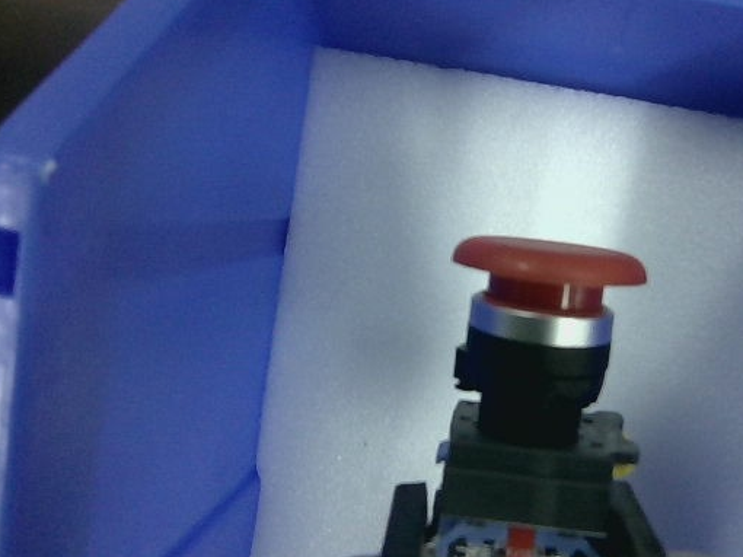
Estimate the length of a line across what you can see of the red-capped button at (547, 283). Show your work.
True size ≈ 1.4 cm
Opposite edges: (544, 311), (553, 243)
Size in pixels = sqrt((553 - 544)^2 + (311 - 243)^2) = 69 px
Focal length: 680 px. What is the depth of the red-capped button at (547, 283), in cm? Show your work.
Depth = focal length * true size / size in pixels = 680 * 1.4 / 69 = 13.8 cm
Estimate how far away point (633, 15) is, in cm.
16.7
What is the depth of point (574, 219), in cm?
20.1
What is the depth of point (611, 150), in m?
0.198
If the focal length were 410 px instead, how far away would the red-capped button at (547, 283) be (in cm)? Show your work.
Depth = focal length * true size / size in pixels = 410 * 1.4 / 69 = 8.3 cm
